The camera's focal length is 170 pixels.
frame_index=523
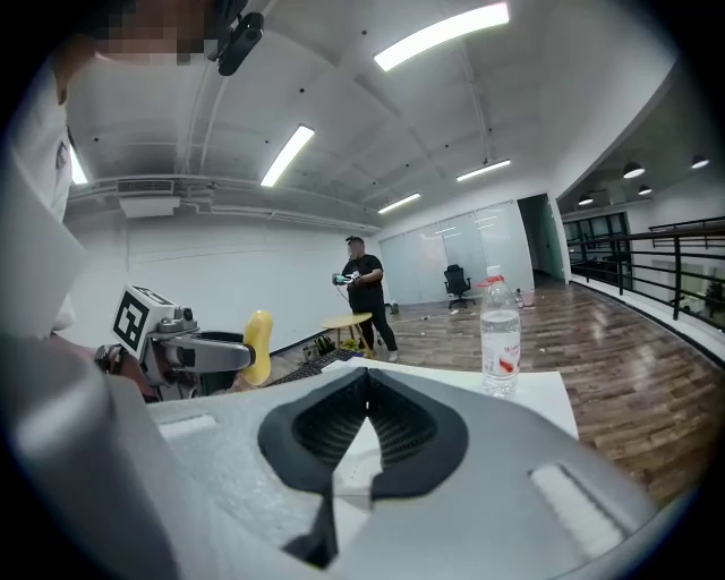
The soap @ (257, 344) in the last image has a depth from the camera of 0.17 m.
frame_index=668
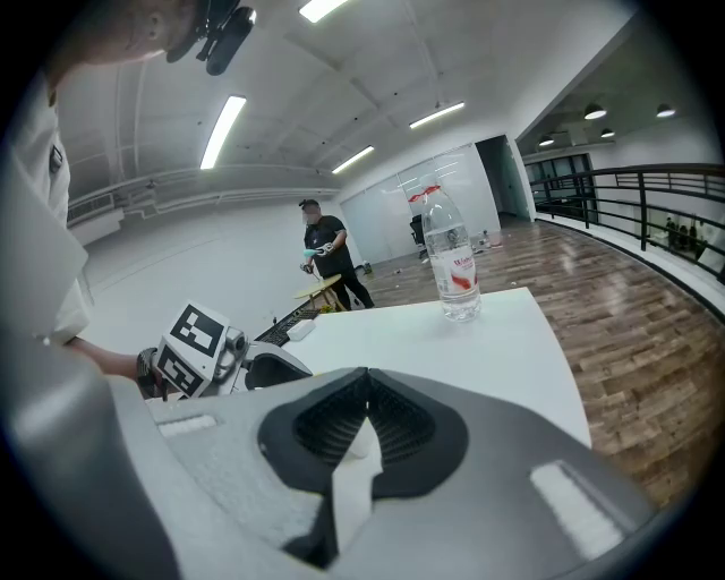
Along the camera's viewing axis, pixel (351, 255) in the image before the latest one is 2.12 m out.
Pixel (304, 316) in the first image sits 3.69 m from the camera.
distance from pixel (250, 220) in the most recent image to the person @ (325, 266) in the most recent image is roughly 2.66 m
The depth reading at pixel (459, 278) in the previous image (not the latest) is 4.10 m.
